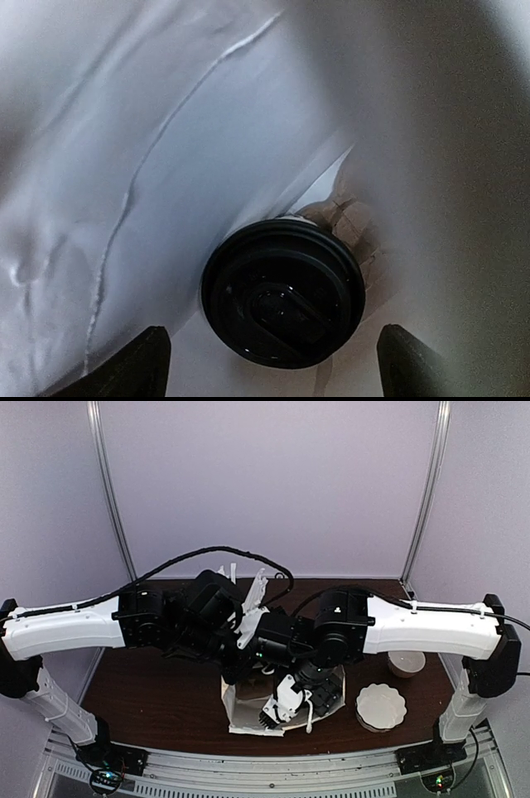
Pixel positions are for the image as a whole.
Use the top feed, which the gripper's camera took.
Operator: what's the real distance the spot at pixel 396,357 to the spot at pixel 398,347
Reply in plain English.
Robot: ~0.005 m
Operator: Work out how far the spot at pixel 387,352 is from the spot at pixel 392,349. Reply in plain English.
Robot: About 0.007 m, straight-line.
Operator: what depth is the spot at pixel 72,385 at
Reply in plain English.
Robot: 0.050 m, roughly.
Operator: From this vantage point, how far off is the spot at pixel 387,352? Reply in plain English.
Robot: 0.089 m.
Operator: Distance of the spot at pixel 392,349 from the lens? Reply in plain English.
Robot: About 0.083 m.
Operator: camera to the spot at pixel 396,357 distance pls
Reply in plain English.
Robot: Its depth is about 0.080 m.
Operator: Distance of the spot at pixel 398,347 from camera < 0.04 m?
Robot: Nope
